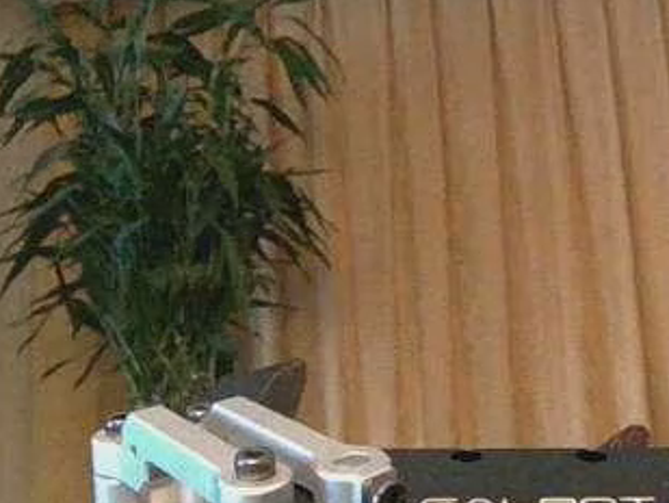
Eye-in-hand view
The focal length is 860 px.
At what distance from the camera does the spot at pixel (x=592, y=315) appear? 2.38 m.
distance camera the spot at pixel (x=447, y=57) 2.60 m, roughly.
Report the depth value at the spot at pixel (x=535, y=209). 2.46 m.
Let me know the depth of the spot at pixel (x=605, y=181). Its depth is about 2.40 m.
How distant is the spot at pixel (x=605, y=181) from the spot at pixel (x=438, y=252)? Roughly 0.54 m in a straight line.
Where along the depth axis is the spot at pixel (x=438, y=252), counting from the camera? It's 2.54 m away.
